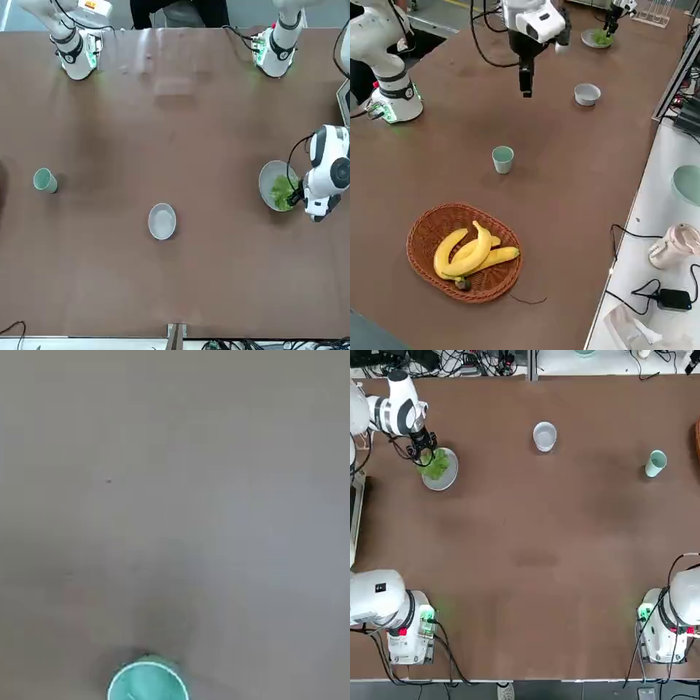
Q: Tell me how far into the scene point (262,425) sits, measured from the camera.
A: Roughly 544 millimeters
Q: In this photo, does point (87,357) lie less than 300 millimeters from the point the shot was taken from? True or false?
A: False
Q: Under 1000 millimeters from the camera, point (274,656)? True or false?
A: True
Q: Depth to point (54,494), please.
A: Roughly 552 millimeters
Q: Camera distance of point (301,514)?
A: Roughly 536 millimeters
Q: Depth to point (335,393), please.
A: Roughly 542 millimeters
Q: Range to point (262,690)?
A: Roughly 526 millimeters
